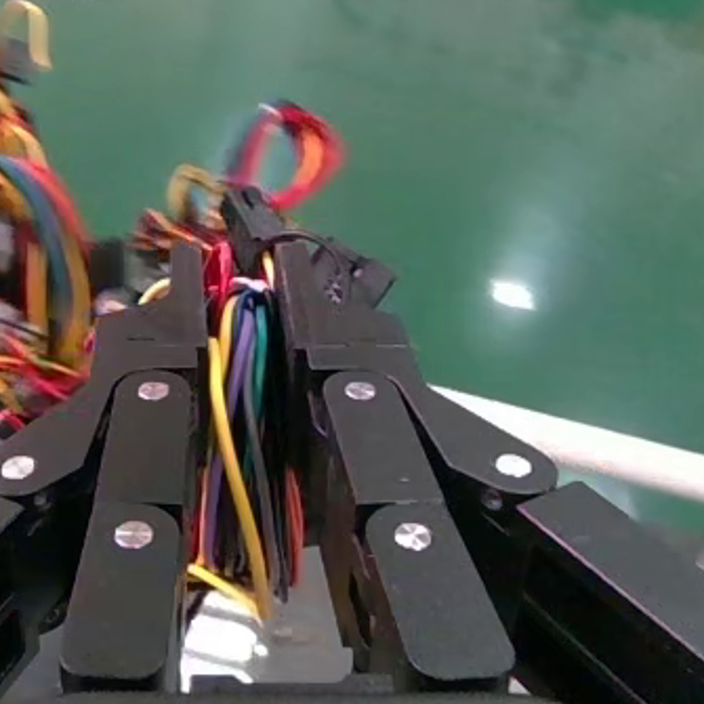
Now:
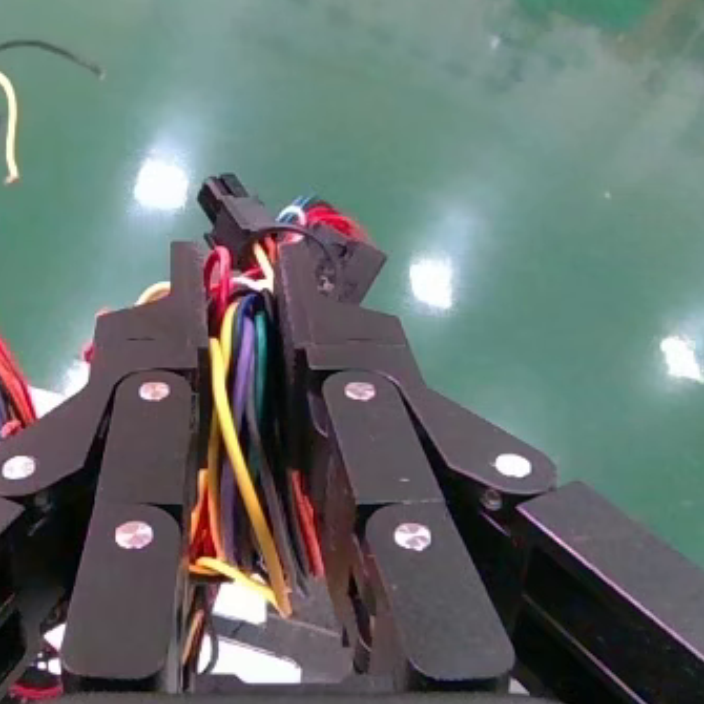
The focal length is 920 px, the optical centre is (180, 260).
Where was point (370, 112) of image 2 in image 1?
[426, 119]
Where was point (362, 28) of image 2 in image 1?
[413, 40]
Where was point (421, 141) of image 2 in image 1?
[479, 144]
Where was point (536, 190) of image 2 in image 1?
[601, 181]
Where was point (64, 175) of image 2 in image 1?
[129, 200]
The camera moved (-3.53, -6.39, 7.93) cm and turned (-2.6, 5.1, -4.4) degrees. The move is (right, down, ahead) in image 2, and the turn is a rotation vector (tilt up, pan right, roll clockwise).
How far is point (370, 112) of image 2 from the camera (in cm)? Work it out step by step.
In image 1: (426, 119)
Lens distortion: small
With the camera's turn undone = (426, 119) rotated by (2.6, -5.1, 4.4) degrees = (353, 95)
Parallax in x = 353 - 370 = -17 px
Pixels from centre = 353 - 180 = 173 px
Depth = (focal length · move right - pixels from centre · move ahead) / parallax = (920 · (-3.53) - 173 · 7.93) / (-17) = (-3247.6 - 1371.89) / (-17) = -4619.49 / (-17) = 271.7 cm
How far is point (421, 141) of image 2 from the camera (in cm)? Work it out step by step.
In image 1: (479, 144)
Lens distortion: small
With the camera's turn undone = (479, 144) rotated by (2.6, -5.1, 4.4) degrees = (402, 125)
Parallax in x = 402 - 421 = -19 px
Pixels from centre = 402 - 180 = 222 px
Depth = (focal length · move right - pixels from centre · move ahead) / parallax = (920 · (-3.53) - 222 · 7.93) / (-19) = (-3247.6 - 1760.46) / (-19) = -5008.06 / (-19) = 263.6 cm
